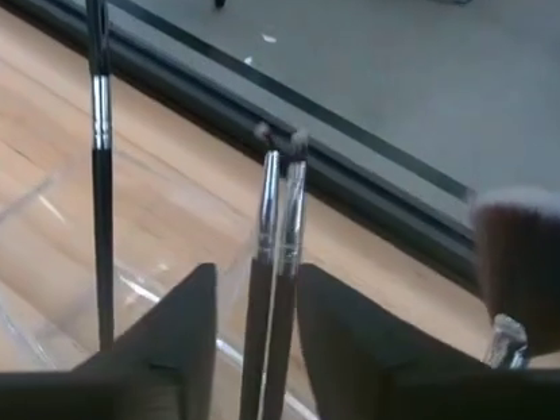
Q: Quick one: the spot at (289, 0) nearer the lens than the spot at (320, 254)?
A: no
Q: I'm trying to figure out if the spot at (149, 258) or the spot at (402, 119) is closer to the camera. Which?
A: spot at (149, 258)
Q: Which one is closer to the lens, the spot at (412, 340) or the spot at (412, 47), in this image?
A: spot at (412, 340)
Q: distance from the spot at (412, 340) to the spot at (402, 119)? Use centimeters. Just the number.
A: 175
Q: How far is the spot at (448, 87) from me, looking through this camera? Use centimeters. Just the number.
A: 191
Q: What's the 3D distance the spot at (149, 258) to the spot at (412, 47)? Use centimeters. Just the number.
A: 204
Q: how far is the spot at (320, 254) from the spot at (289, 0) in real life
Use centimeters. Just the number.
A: 197
